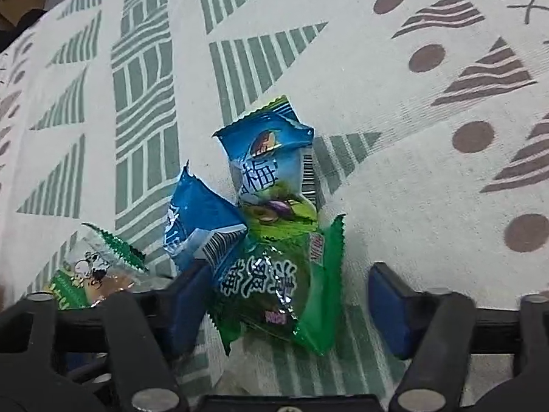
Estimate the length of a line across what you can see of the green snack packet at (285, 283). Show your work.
Actual size ≈ 4.2 cm
Endpoints: (221, 282), (340, 285)
Size in pixels = √((340 − 221)² + (285 − 282)²) = 119 px
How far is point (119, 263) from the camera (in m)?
0.210
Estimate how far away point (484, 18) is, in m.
0.198
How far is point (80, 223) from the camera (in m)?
0.259
